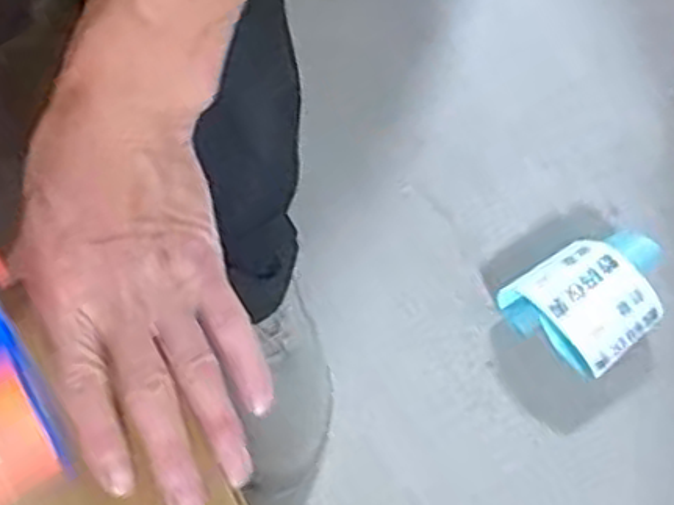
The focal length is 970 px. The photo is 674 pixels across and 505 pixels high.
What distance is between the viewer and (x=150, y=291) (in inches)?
15.53

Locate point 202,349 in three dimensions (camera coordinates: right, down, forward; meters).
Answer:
(-0.055, 0.040, 0.397)

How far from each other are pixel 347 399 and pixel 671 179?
388 mm

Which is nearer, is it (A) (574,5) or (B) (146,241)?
(B) (146,241)

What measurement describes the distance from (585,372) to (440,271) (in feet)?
0.511

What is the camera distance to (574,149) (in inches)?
38.16

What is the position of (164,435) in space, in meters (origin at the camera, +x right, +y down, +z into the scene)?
(-0.067, 0.071, 0.372)

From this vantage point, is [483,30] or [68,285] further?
[483,30]

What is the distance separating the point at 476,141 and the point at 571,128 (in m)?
0.098

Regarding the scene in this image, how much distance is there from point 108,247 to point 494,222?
0.579 meters

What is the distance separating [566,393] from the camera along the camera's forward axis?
2.758ft

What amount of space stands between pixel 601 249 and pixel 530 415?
0.151m

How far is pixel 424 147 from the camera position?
95.4 centimetres

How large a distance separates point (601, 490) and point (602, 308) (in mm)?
148

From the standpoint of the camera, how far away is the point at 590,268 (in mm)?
822

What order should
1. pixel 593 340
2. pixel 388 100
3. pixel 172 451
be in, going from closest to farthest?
pixel 172 451
pixel 593 340
pixel 388 100

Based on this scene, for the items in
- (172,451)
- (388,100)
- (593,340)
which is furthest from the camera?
(388,100)

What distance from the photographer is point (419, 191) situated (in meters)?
0.929

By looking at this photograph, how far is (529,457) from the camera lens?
817 millimetres

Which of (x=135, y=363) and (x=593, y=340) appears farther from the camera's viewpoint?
(x=593, y=340)

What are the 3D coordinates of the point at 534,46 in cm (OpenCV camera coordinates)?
(20.6, -21.7, 103.7)

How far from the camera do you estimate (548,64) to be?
1024 millimetres

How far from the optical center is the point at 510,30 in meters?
1.046
